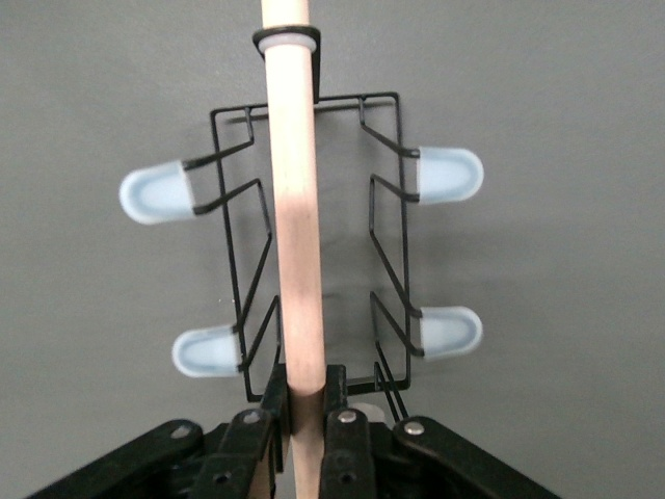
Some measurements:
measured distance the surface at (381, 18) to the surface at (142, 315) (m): 0.292
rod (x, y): (294, 208)
